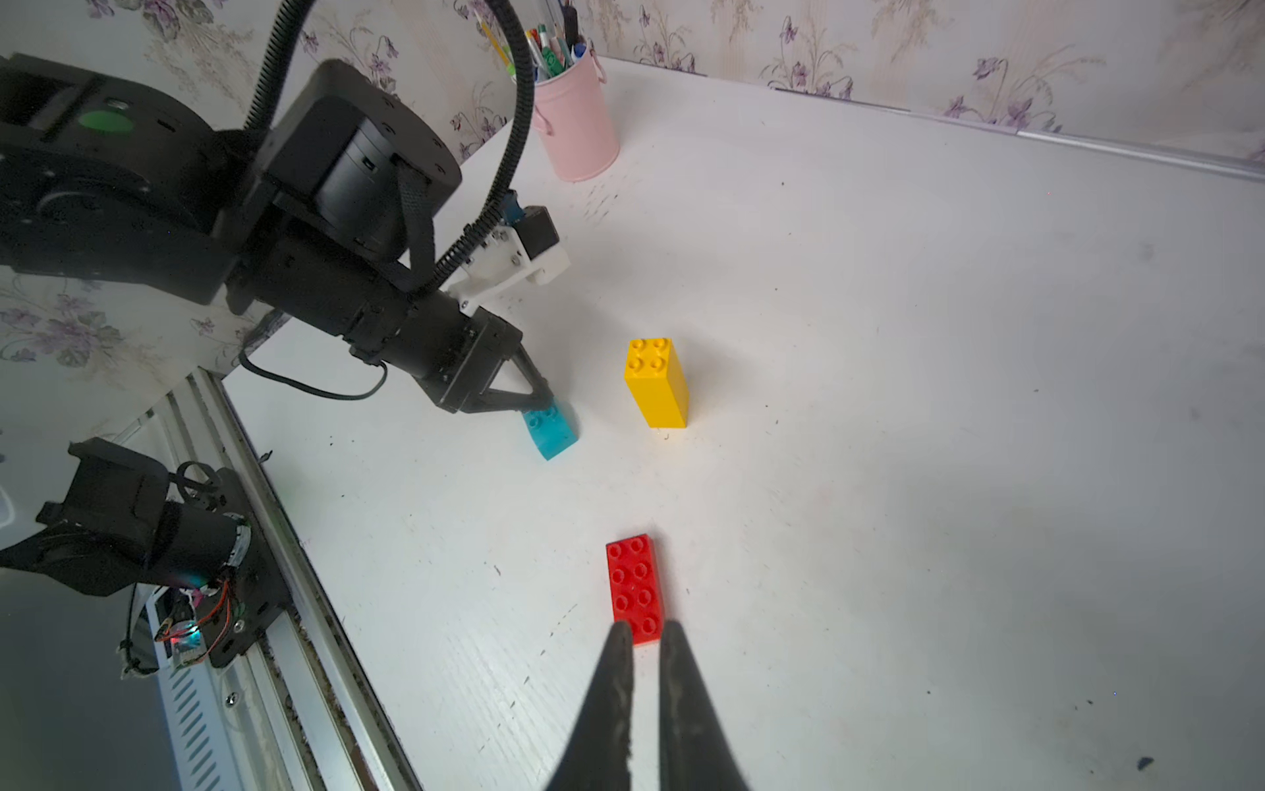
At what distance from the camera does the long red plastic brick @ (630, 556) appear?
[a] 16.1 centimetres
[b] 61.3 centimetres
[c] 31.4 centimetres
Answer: c
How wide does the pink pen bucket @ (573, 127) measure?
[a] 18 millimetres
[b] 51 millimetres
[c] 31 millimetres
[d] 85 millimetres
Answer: d
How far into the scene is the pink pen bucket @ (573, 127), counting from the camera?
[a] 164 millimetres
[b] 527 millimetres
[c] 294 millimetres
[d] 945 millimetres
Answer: b
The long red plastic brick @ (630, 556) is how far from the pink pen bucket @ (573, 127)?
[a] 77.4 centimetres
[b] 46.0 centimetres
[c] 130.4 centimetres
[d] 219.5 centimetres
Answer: b
